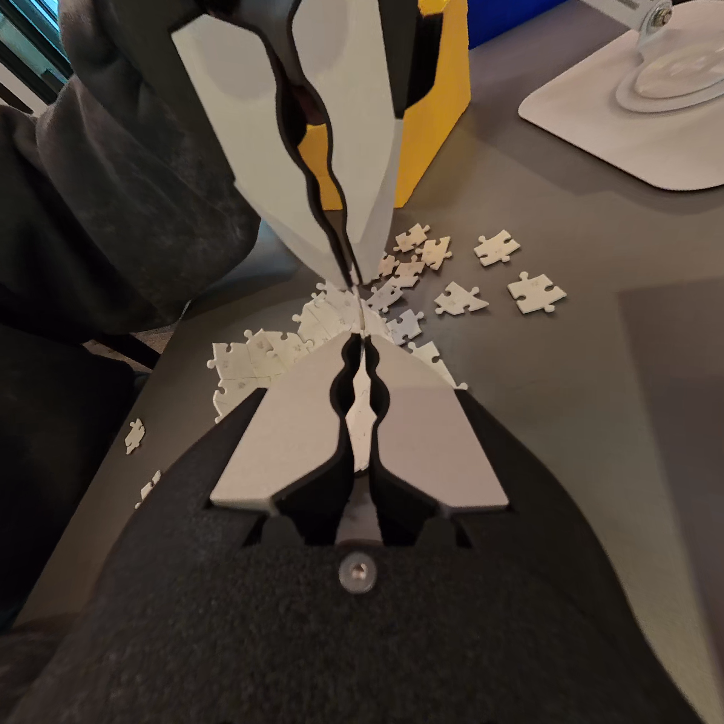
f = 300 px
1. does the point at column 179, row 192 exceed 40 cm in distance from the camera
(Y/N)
N
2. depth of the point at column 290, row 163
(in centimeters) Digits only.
10.5
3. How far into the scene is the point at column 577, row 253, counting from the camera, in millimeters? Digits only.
219
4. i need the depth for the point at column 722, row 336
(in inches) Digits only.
6.3
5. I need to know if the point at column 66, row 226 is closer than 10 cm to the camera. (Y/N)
N
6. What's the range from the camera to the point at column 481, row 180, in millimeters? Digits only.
301
